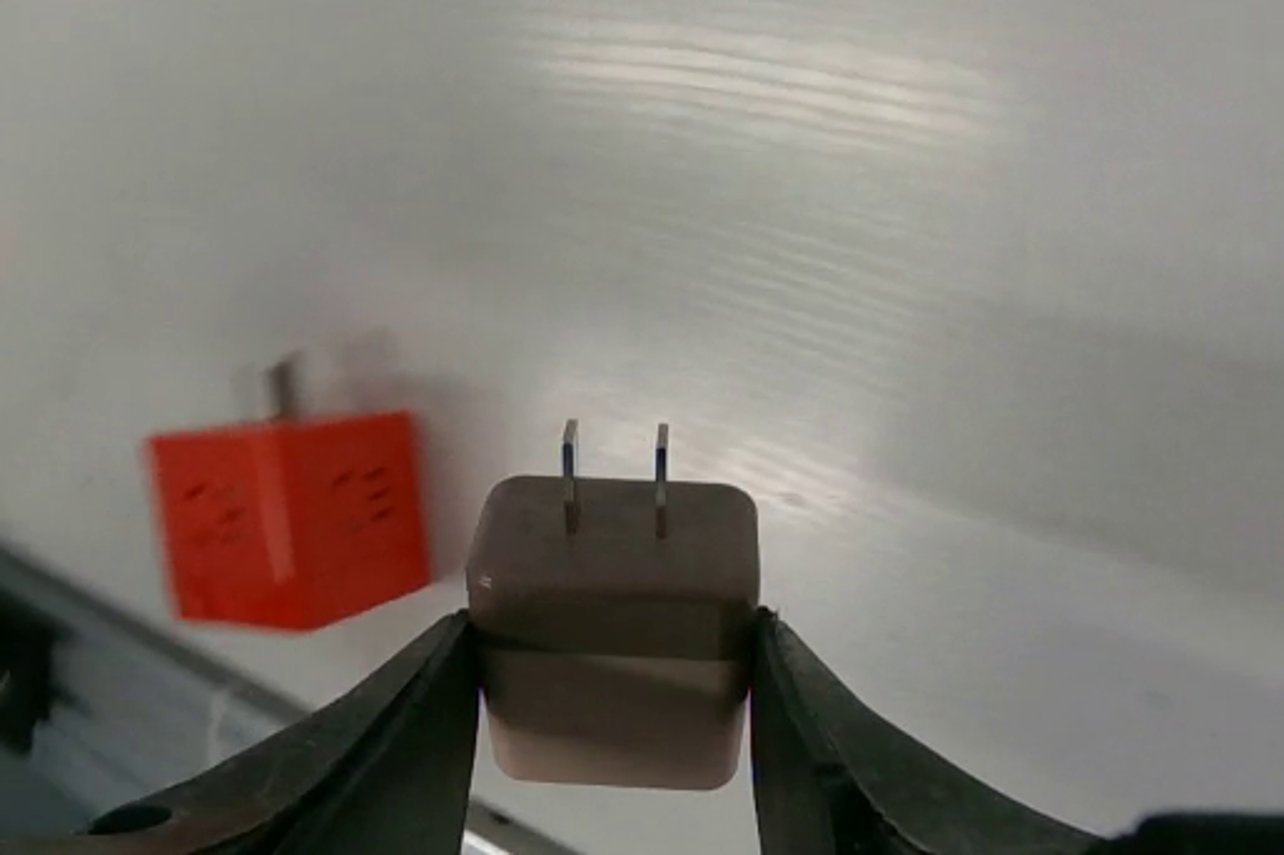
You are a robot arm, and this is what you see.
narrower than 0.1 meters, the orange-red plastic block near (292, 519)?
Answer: yes
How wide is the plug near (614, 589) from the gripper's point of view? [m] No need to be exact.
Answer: I'd say 0.04 meters.
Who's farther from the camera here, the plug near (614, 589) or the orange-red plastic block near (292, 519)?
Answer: I think the orange-red plastic block.
